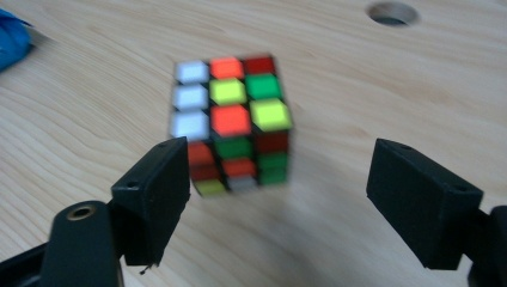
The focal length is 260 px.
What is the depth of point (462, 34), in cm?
23.5
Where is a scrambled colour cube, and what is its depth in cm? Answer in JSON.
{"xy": [232, 122], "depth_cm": 11.7}
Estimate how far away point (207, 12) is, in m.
0.286
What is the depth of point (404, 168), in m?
0.075
